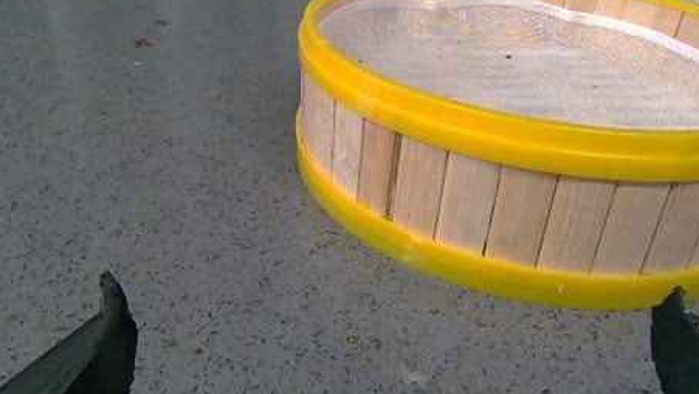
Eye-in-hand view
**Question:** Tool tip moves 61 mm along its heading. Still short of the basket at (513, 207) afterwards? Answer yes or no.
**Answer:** Yes.

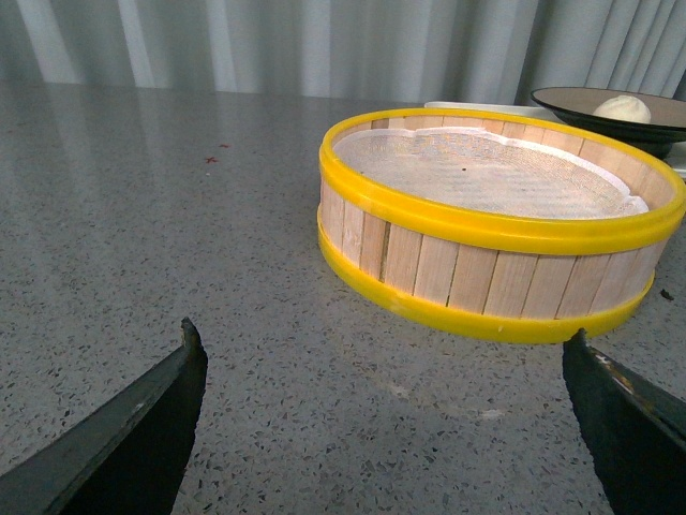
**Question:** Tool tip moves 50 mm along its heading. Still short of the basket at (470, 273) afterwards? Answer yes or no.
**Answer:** Yes.

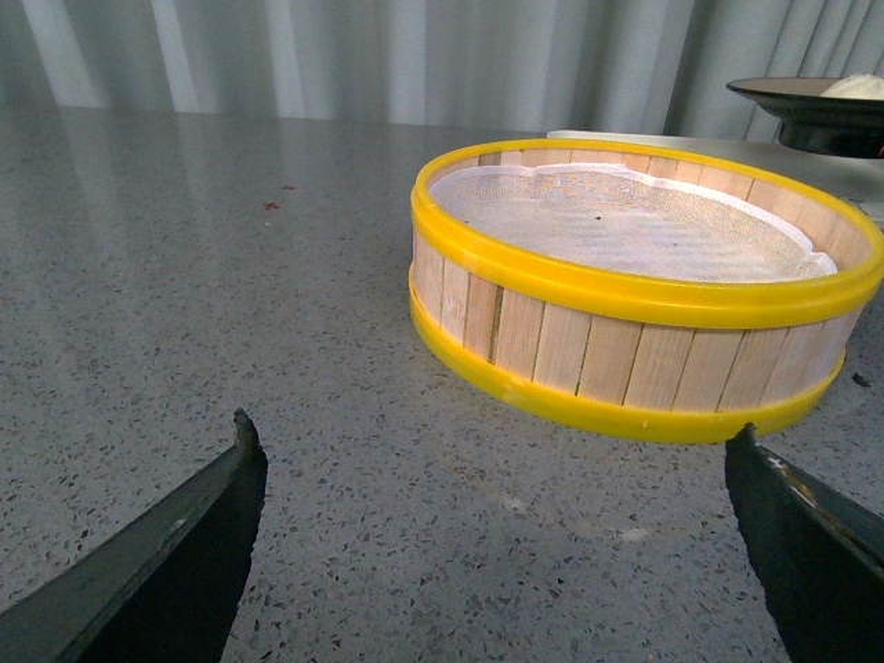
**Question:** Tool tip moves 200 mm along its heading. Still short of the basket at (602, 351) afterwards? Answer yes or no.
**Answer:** No.

